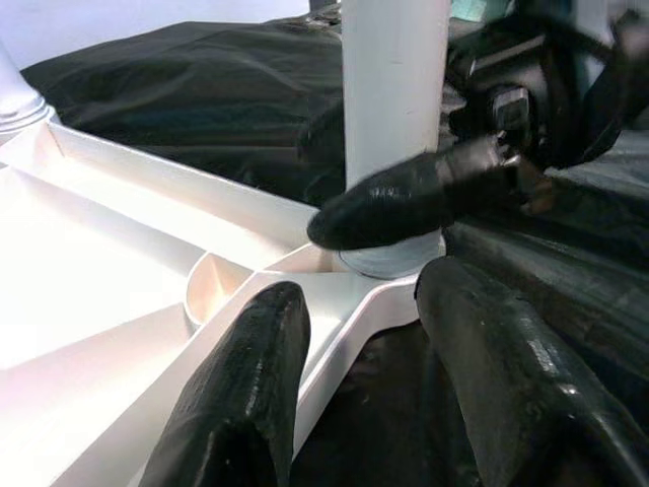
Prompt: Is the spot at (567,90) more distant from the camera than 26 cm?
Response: no

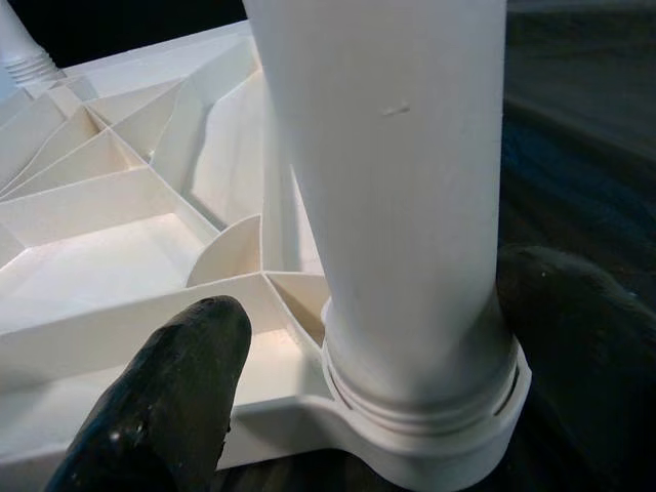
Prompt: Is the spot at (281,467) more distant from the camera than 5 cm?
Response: yes

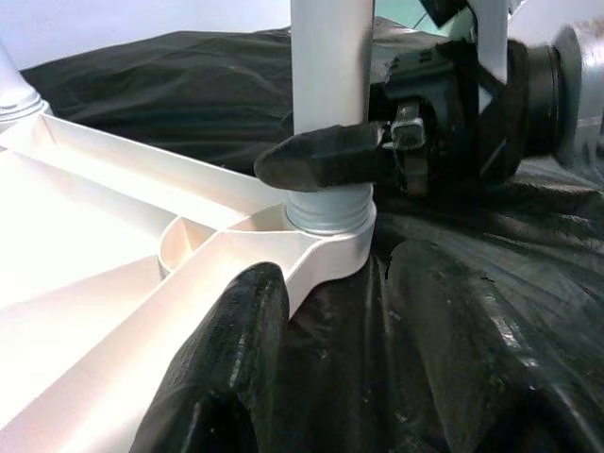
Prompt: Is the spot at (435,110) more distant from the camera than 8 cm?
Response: yes

